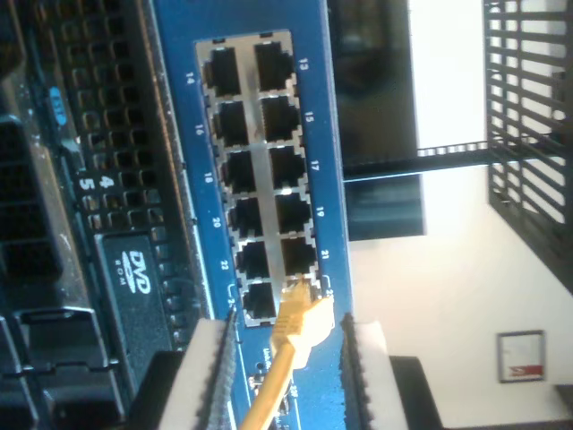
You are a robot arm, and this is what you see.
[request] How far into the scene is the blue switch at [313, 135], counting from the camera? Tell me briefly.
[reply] Looks like 15.2 centimetres.
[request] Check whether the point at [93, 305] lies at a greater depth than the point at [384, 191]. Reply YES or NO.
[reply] NO
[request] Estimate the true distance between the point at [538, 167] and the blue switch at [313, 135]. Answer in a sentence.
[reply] It's about 33.4 centimetres.
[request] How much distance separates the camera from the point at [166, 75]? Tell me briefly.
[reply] Depth: 14.7 centimetres.
